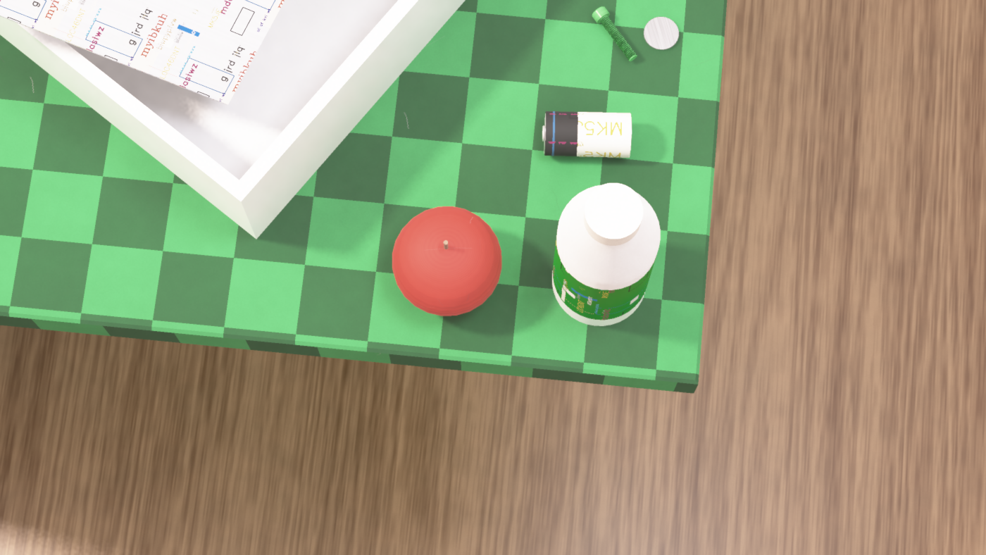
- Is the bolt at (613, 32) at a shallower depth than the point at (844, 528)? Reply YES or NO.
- YES
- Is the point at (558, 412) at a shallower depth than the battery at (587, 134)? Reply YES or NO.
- NO
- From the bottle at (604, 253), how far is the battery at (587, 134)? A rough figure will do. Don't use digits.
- Five inches
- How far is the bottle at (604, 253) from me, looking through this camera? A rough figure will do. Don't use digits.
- Forty-one inches
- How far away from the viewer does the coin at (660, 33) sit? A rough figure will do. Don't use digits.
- Forty-seven inches
